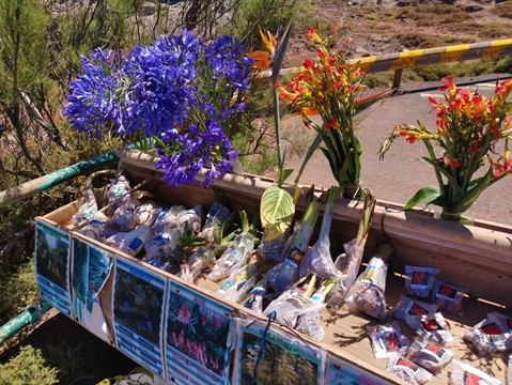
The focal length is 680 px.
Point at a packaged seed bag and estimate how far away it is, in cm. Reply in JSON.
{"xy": [430, 356], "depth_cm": 144.5}
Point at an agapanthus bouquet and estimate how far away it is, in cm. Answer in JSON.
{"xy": [167, 102], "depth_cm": 159.8}
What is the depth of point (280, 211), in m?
1.685
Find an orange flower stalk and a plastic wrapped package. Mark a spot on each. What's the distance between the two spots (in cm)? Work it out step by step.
Orange flower stalk: at (332, 108), depth ≈ 163.0 cm
Plastic wrapped package: at (322, 247), depth ≈ 167.6 cm
Difference across the image ≈ 33.7 cm
Depth difference = 167.6 - 163.0 = 4.6 cm
Total distance = √(difference across the image² + depth difference²) = √(33.7² + 4.6²) = 34.0 cm
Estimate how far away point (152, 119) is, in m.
1.588
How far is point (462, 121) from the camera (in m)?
1.511
